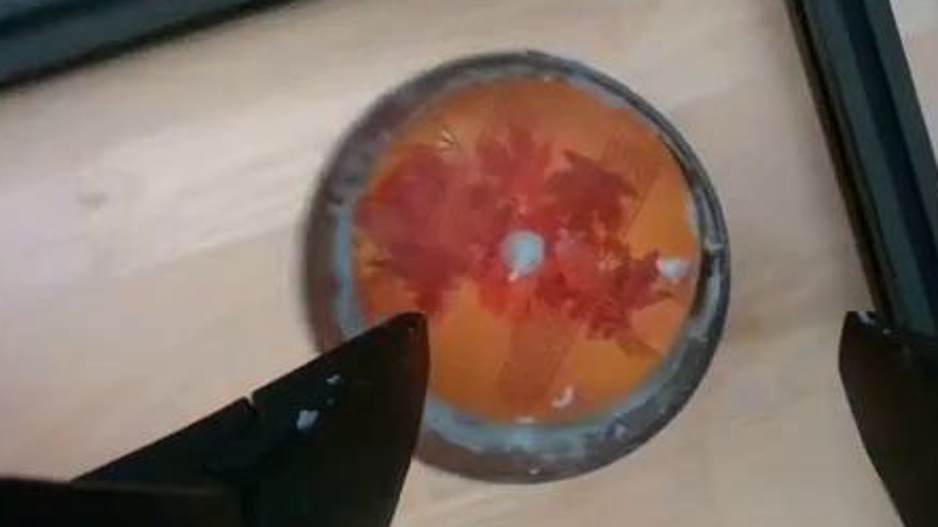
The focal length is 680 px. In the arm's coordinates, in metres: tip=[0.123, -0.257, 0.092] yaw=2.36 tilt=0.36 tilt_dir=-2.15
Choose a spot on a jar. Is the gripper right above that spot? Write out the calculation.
Jar: pixel (515, 257)
Going straight down, the gripper lands at: (628, 321)
Offset right in the image ≈ -0.021 m
Offset up in the image ≈ 0.011 m
Image right, in the arm's axes = (cos(yaw), sin(yaw)) = (cos(2.36), sin(2.36)) = (-0.710, 0.704)
Image up, in the arm's axes = (-sin(yaw), cos(yaw)) = (-0.704, -0.710)
Move = offset right × image right + offset up × image up = -0.021 × (-0.710, 0.704) + 0.011 × (-0.704, -0.710) = (0.007, -0.023) m
New position = tip + move = (0.123, -0.257) + (0.007, -0.023) = (0.130, -0.280) m
Distance to move = √(0.007² + (-0.023)²) = 0.024 m
Lined up (within 0.02 m)? 0.024 ≥ 0.02, so no
